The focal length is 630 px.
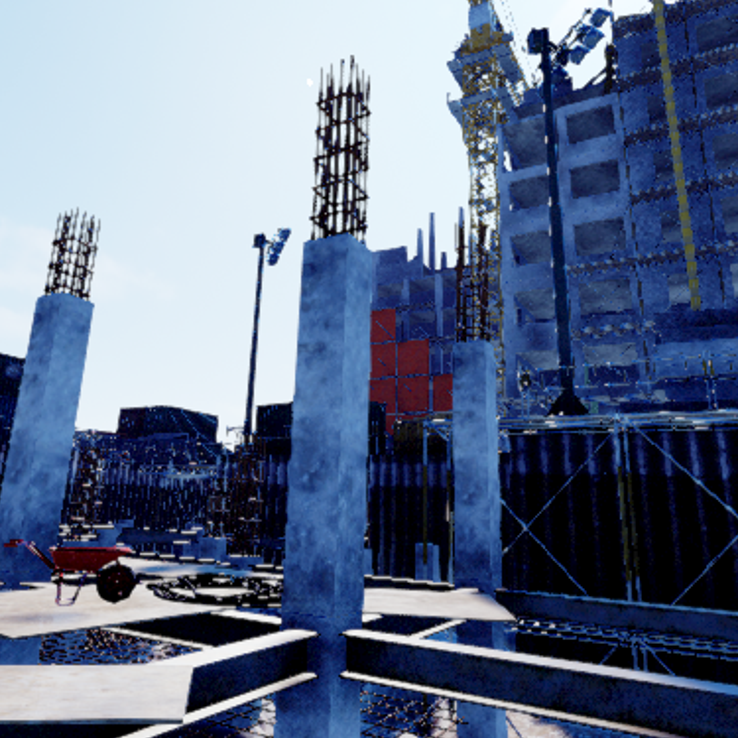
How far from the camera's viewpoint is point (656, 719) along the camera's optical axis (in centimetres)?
512

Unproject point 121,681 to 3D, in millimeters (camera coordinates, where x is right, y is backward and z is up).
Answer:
(-1600, -4119, -1995)

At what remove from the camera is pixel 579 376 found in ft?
126

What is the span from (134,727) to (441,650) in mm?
2640

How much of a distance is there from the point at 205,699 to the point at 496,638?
6666mm

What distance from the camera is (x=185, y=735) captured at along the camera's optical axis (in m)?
8.78

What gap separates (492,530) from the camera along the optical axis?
10.8 metres

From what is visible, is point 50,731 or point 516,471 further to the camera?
point 516,471

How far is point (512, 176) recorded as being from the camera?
42861 millimetres

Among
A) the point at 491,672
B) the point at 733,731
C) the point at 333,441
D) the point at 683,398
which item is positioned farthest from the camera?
the point at 683,398

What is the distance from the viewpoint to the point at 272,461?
91.9 ft

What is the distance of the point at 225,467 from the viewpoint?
1155 inches

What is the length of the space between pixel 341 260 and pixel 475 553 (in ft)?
19.6

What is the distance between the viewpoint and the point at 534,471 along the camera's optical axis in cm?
1507

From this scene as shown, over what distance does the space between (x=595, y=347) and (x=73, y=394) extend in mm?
36240

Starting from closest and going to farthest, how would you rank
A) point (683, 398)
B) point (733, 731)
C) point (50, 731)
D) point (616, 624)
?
point (50, 731) → point (733, 731) → point (616, 624) → point (683, 398)

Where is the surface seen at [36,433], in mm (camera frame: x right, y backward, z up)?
(-4778, -8859, -914)

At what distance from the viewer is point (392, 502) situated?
988 inches

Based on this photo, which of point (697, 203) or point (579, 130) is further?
point (579, 130)

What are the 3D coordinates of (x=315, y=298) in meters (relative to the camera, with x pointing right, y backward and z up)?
(-0.61, -7.06, 0.82)

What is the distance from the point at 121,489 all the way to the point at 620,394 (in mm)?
30529

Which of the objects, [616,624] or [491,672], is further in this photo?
[616,624]

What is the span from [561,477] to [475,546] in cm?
477
